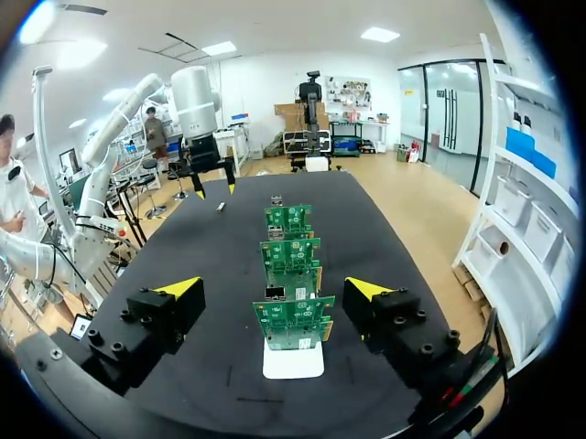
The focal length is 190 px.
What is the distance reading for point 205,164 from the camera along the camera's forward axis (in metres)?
0.45

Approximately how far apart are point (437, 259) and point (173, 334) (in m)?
1.74

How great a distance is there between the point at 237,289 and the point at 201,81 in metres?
0.47

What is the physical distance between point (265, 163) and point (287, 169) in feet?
2.20

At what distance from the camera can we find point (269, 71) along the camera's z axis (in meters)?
3.33

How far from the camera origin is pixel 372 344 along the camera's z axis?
6.4 centimetres

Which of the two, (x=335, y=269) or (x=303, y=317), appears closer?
(x=303, y=317)

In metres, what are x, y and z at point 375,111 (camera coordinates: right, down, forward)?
(2.206, -2.399, 3.669)

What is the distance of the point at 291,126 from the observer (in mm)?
3560

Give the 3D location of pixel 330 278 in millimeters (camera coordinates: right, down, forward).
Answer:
(90, 118, 330)

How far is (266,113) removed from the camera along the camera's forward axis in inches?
149.20

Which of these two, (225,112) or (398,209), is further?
(225,112)

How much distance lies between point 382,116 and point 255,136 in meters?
3.03

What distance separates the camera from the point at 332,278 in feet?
1.08

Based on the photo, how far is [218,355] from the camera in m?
0.21

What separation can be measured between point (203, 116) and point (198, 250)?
0.33 metres

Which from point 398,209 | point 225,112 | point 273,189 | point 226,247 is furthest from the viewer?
point 225,112

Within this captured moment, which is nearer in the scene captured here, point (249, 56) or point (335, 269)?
point (335, 269)

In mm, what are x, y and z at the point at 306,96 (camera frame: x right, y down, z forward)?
(302, -1426, 2030)

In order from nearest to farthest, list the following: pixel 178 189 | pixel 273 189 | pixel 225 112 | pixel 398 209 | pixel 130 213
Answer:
1. pixel 273 189
2. pixel 130 213
3. pixel 398 209
4. pixel 178 189
5. pixel 225 112

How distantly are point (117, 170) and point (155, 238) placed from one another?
2916mm

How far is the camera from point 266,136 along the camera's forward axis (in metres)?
4.02

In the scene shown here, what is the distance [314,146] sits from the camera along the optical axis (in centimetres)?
242.2
